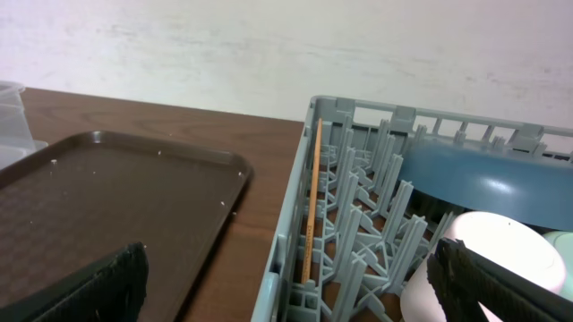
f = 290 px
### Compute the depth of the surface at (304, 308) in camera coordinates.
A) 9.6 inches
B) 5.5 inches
A

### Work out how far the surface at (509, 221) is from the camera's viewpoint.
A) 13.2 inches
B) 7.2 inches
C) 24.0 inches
B

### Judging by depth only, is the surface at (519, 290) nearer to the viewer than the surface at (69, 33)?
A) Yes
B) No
A

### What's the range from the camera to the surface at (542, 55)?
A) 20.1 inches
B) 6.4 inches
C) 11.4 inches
A

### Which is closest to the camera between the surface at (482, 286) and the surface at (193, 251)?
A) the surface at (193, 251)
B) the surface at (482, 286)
B

